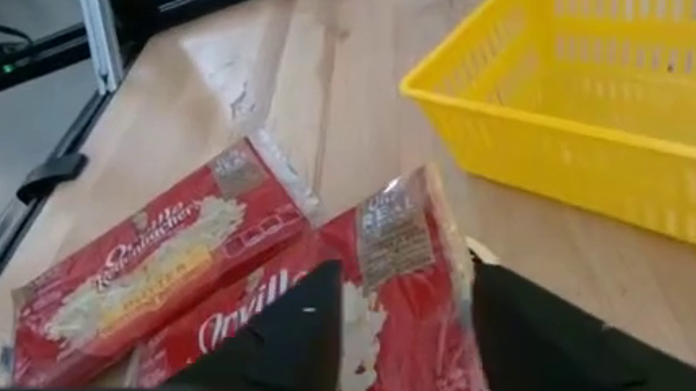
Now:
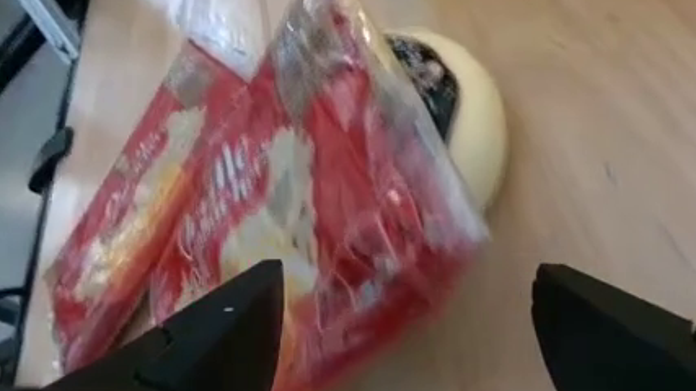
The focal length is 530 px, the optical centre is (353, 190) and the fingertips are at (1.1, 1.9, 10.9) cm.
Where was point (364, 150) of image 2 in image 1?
[435, 346]
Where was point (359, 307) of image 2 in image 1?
out of view
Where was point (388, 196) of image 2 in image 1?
out of view
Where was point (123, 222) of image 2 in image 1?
[126, 277]
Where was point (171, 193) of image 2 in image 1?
[192, 273]
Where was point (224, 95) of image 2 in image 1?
[267, 203]
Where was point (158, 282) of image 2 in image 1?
[150, 356]
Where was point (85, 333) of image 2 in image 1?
[51, 373]
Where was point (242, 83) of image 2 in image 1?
[288, 202]
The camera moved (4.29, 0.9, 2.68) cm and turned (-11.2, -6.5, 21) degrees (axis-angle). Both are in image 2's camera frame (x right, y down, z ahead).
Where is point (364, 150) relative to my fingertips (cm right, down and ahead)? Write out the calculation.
Same point in image 1: (435, 346)
Lens distortion: small
Without the rotation = (435, 346) rotated by (11.2, 6.5, -21) degrees = (525, 193)
Disparity in x = 525 - 364 = 161 px
Pixels from centre = 525 - 353 = 172 px
Depth = (focal length × move right - pixels from centre × move ahead) / disparity = (530 × 4.29 - 172 × 2.68) / 161 = (2273.7 - 460.96) / 161 = 1812.74 / 161 = 11.3 cm
Right of the camera = (x - centre x) × depth / focal length = (364 - 353) × 11.3 / 530 = 0.2 cm
Down from the camera = (y - centre y) × depth / focal length = (150 - 190) × 11.3 / 530 = -0.9 cm
Offset = (right, down, depth) - fingertips = (0.2, -0.9, 11.3) - (1.1, 1.9, 10.9) = (-0.9, -2.8, 0.4) cm
Would closing now pinch that exact spot? no
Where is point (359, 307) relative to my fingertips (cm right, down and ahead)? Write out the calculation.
Same point in image 1: out of view, so can't triangulate
Depth by eye ≈ 11.5 cm
Right of the camera = (x - centre x) × depth / focal length = (359 - 353) × 11.5 / 530 = 0.1 cm
Down from the camera = (y - centre y) × depth / focal length = (307 - 190) × 11.5 / 530 = 2.5 cm
Offset = (right, down, depth) - fingertips = (0.1, 2.5, 11.5) - (1.1, 1.9, 10.9) = (-1.0, 0.6, 0.6) cm
Would closing now pinch that exact spot? yes
